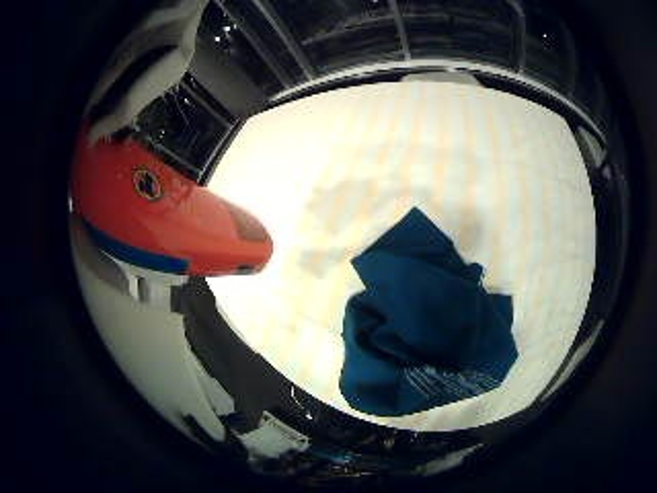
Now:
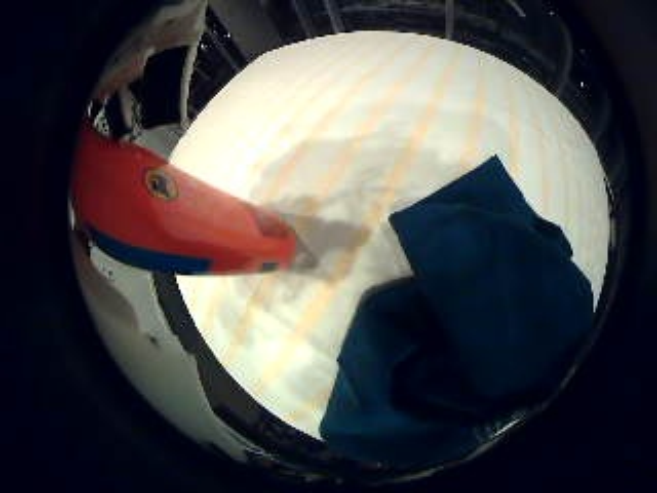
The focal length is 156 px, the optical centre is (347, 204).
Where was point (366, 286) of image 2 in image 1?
[349, 295]
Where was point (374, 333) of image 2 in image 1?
[352, 316]
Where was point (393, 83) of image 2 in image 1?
[350, 158]
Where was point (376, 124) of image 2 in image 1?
[342, 200]
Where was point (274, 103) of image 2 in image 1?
[274, 184]
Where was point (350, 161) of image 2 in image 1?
[330, 229]
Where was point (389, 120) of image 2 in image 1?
[349, 195]
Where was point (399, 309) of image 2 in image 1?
[363, 304]
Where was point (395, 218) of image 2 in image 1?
[354, 262]
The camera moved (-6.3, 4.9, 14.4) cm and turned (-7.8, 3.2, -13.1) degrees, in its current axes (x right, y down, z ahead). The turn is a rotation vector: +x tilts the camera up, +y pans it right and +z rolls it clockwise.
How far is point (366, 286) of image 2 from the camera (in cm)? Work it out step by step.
In image 1: (349, 295)
Lens distortion: too large to triangulate
Estimated depth ≈ 13.2 cm
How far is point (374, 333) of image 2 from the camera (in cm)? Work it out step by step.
In image 1: (352, 316)
Lens distortion: too large to triangulate
Estimated depth ≈ 9.4 cm
